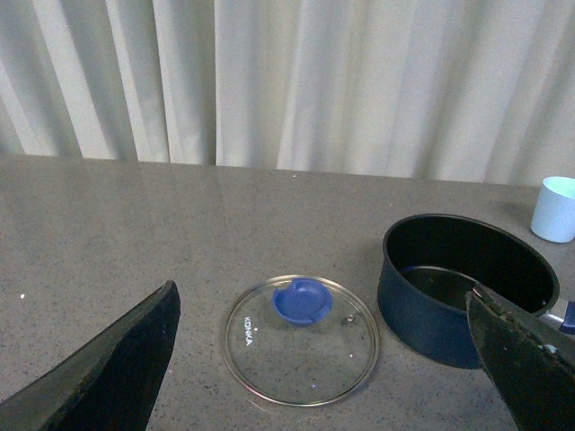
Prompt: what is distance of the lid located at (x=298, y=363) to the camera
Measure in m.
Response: Close to 0.355 metres.

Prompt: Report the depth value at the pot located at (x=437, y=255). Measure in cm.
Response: Estimated at 46.7 centimetres.

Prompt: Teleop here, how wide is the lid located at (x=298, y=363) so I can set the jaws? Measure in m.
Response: Approximately 0.163 metres.

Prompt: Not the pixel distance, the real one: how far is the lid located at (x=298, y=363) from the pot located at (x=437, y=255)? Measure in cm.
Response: Somewhere around 23.7 centimetres.

